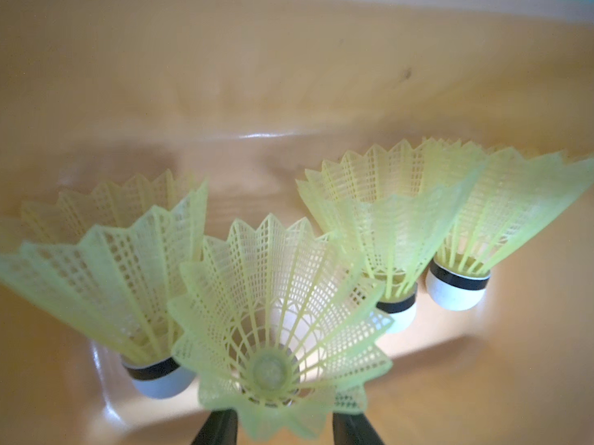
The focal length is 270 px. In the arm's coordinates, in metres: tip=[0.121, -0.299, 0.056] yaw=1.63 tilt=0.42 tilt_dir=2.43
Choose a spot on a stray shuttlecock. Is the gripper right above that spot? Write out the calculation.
Stray shuttlecock: at (525, 190)
Where the gripper would land: (262, 343)
Offset right in the image ≈ 0.104 m
Offset up in the image ≈ 0.067 m
Image right, in the arm's axes = (cos(yaw), sin(yaw)) = (cos(1.63), sin(1.63)) = (-0.059, 0.998)
Image up, in the arm's axes = (-sin(yaw), cos(yaw)) = (-0.998, -0.059)
Move = offset right × image right + offset up × image up = 0.104 × (-0.059, 0.998) + 0.067 × (-0.998, -0.059) = (-0.073, 0.100) m
Goal = tip + move = (0.121, -0.299) + (-0.073, 0.100) = (0.048, -0.199) m
Distance to move = √((-0.073)² + 0.100²) = 0.124 m
Lined up (within 0.02 m)? 0.124 ≥ 0.02, so no
